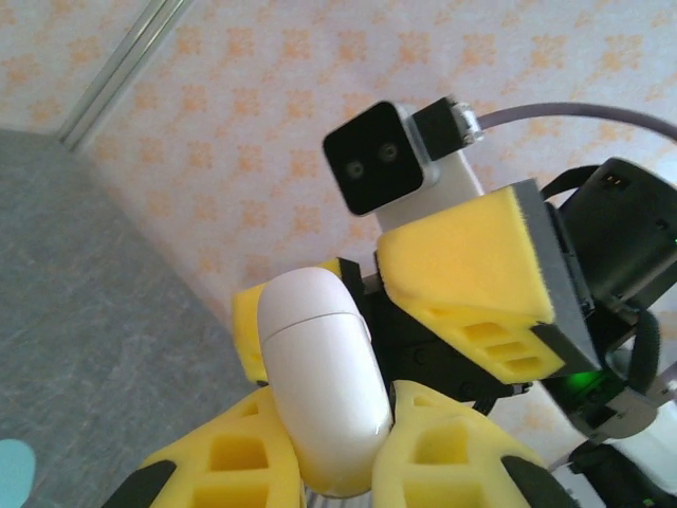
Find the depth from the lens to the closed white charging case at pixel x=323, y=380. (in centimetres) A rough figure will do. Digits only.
7
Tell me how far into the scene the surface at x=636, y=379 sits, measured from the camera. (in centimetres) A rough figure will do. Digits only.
22
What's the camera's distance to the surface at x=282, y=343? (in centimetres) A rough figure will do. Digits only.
7
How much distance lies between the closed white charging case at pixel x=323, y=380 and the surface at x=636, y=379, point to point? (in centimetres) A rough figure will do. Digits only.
23
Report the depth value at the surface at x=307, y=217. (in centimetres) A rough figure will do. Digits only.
71
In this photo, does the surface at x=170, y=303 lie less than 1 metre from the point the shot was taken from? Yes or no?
Yes
